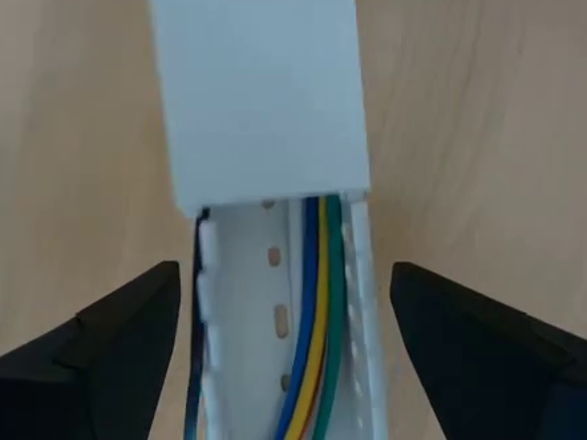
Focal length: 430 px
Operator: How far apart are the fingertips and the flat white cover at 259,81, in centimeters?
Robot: About 5 cm
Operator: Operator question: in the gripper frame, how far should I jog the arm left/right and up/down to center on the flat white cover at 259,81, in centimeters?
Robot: Left: 1 cm, then up: 5 cm
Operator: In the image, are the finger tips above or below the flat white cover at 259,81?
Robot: Below
